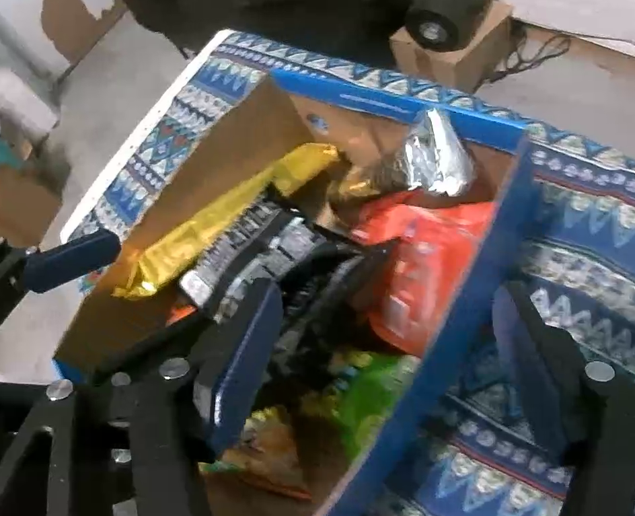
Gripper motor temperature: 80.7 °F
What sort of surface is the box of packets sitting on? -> It is sitting on a surface covered with a blue and white patterned cloth.
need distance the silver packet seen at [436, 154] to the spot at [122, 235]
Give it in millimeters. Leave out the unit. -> 407
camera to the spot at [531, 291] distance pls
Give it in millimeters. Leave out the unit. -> 258
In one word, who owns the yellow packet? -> Unknown
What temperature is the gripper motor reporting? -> The gripper motor is reporting 80.7 °F.
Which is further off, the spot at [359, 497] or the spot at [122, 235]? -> spot at [122, 235]
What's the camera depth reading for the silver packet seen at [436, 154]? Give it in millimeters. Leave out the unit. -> 236
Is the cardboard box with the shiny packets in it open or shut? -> Open
